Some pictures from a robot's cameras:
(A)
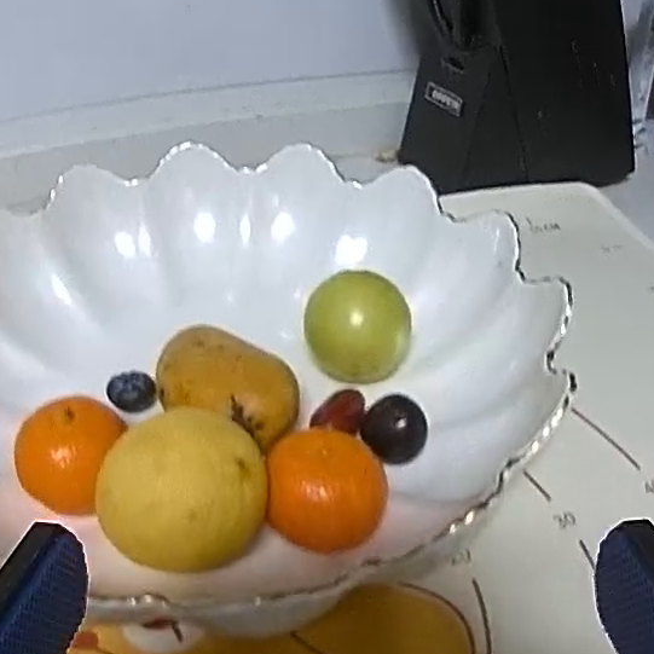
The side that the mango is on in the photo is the left.
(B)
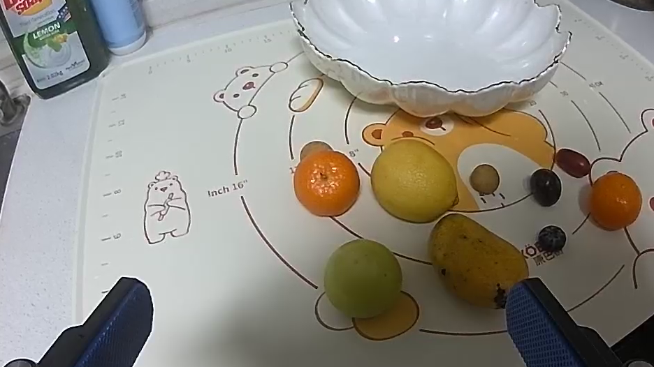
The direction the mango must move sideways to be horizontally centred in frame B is left.
